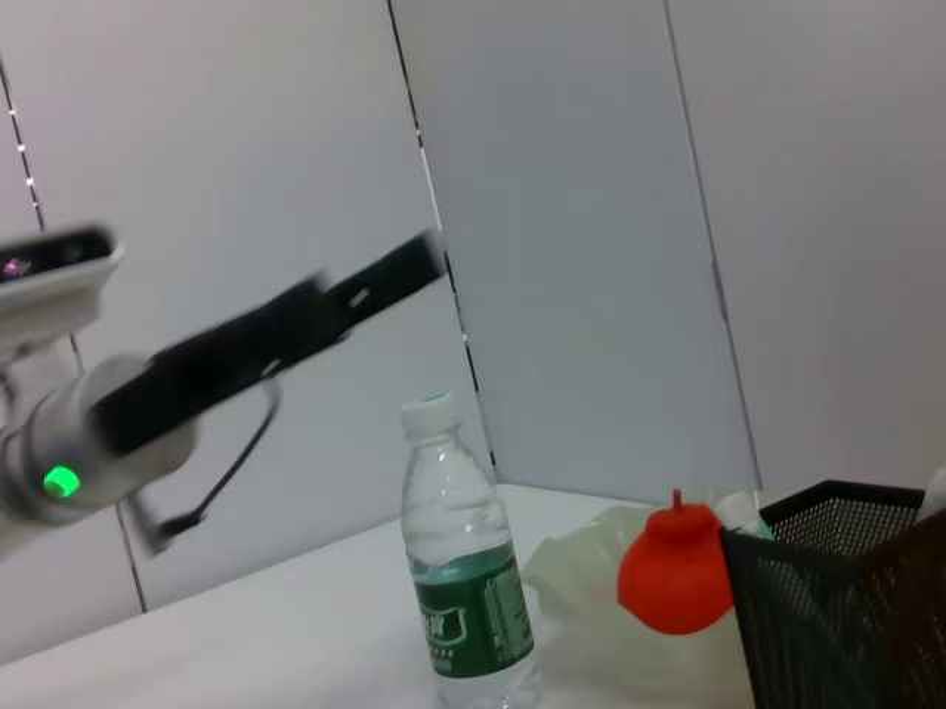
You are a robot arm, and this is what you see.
If you had to point to where the pen holder at [838, 598] isn't, would you point right or left of centre?
a) left
b) right
a) left

Should someone behind the camera, looking the same way, grab the pen holder at [838, 598] with their right or left hand to avoid reaching across their body?
a) left
b) right
b) right

